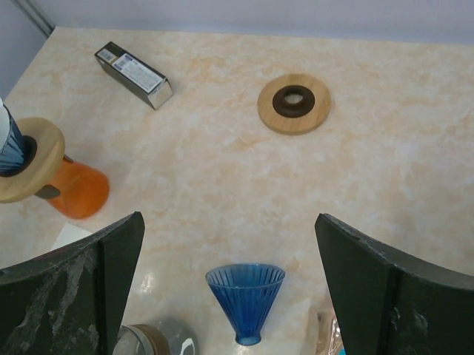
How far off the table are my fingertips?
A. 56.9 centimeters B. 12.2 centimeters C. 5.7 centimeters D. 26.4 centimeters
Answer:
D
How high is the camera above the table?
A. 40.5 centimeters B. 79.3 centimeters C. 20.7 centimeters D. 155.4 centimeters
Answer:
A
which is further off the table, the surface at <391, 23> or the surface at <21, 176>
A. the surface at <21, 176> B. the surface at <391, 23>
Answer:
A
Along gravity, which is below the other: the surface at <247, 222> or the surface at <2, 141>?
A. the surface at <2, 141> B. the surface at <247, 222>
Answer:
B
